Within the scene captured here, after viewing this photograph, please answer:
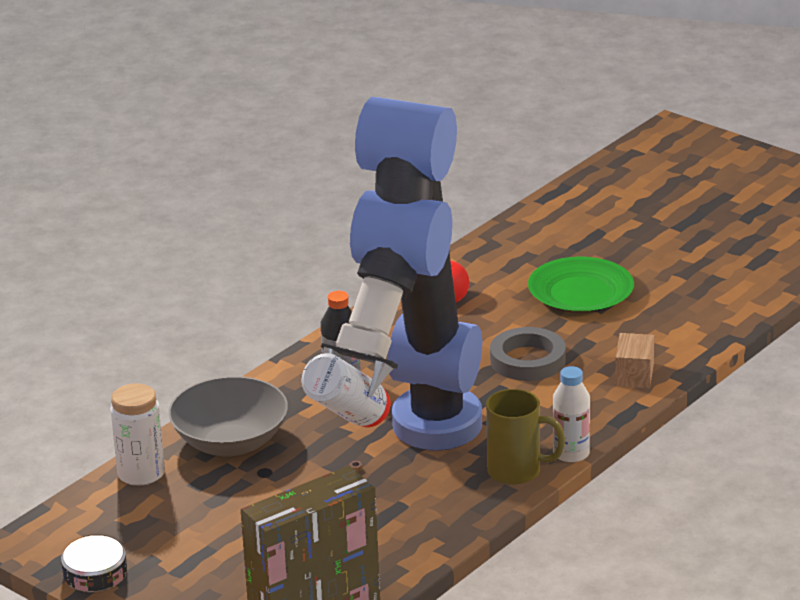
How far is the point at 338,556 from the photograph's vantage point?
330.6 centimetres

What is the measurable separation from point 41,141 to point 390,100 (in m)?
3.060

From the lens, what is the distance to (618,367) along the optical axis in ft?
12.528

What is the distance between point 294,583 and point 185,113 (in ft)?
10.854

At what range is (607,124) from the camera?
20.807ft

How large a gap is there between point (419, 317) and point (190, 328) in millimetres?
2047

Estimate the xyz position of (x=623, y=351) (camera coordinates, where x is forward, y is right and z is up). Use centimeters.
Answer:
(382.3, 32.6, -7.5)

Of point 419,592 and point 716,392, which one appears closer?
point 419,592

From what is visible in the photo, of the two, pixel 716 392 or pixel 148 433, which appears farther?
pixel 716 392

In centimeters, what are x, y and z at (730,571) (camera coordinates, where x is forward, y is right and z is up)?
(480.2, 60.6, -49.8)

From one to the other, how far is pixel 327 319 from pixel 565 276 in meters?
0.478

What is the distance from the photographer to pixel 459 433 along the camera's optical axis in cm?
369.8

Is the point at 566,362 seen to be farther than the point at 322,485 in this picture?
Yes

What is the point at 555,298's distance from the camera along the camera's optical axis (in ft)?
13.276

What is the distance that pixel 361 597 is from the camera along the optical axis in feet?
11.026

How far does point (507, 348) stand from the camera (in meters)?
3.921

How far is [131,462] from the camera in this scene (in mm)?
3630
